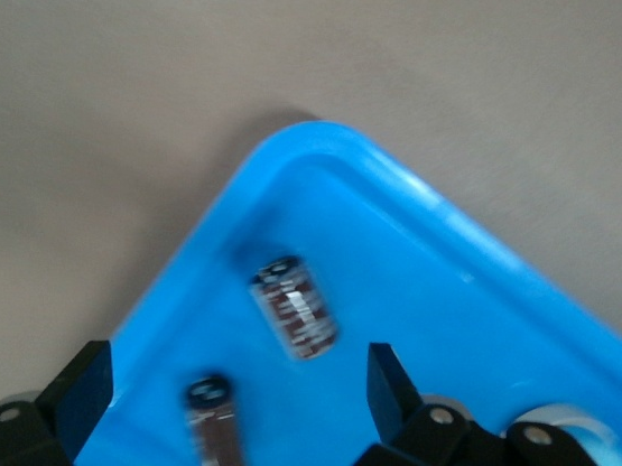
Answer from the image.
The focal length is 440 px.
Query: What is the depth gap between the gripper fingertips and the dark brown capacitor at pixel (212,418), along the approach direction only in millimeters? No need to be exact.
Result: approx. 60 millimetres
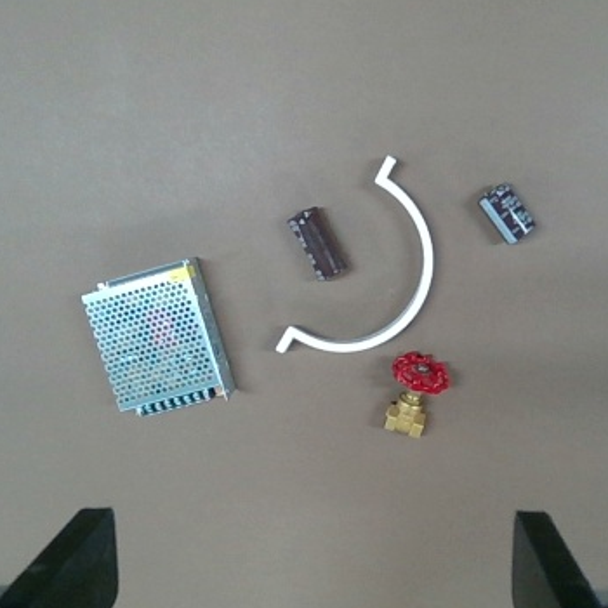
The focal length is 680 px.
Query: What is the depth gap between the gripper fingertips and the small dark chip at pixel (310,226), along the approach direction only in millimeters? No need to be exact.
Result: approx. 429 millimetres
